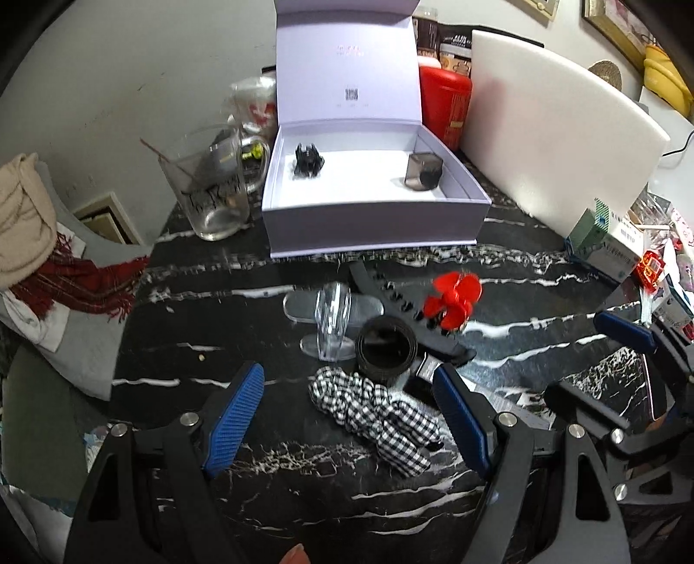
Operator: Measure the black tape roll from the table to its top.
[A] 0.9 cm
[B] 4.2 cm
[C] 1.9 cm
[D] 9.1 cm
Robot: B
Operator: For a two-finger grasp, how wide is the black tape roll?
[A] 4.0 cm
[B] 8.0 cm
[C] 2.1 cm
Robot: A
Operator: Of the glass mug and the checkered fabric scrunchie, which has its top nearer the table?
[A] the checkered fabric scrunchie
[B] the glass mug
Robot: A
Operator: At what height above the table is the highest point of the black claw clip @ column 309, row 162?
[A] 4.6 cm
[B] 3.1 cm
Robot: B
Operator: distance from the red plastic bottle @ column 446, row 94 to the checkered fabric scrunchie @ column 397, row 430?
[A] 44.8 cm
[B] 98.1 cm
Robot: A
